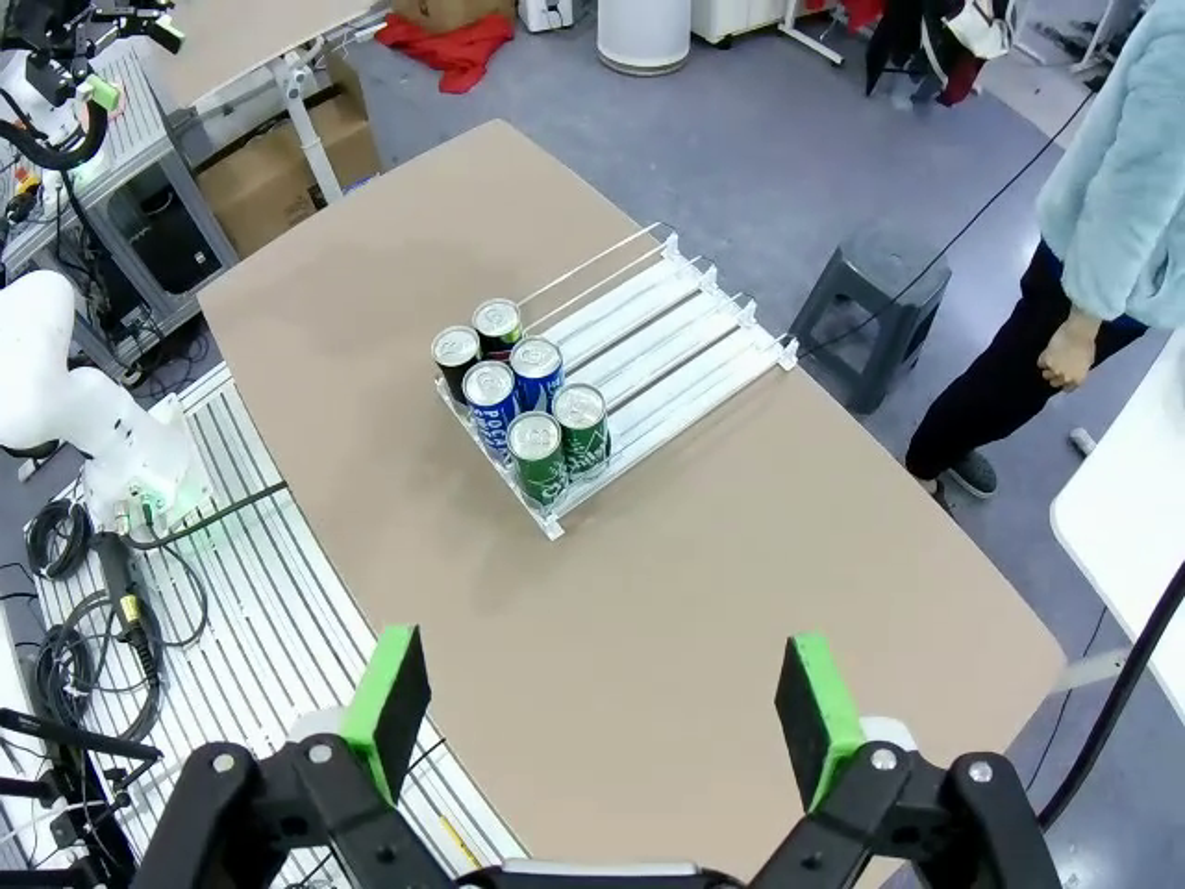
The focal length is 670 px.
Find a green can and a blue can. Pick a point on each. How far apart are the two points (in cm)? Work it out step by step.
Green can: at (537, 439), depth ≈ 61.8 cm
Blue can: at (487, 384), depth ≈ 64.6 cm
Offset across the image ≈ 7.6 cm
Depth offset = 64.6 - 61.8 = 2.8 cm
Total distance = √(offset across the image² + depth offset²) = √(7.6² + 2.8²) = 8.1 cm
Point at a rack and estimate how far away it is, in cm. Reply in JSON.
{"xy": [669, 347], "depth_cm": 81.9}
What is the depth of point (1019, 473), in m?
1.688
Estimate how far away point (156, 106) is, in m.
1.437
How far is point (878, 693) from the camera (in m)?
0.633
